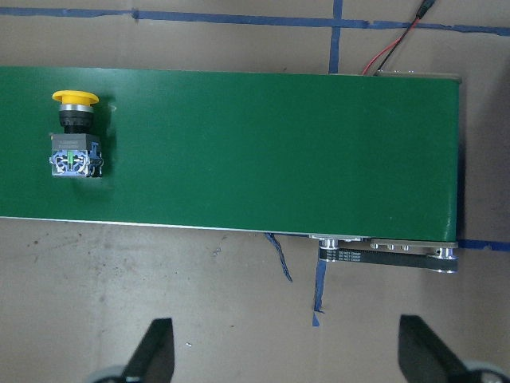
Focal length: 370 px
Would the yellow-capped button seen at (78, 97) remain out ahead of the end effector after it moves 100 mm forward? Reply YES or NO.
YES
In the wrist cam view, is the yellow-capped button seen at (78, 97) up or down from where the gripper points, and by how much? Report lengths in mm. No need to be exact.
up: 124
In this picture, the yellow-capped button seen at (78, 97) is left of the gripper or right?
left
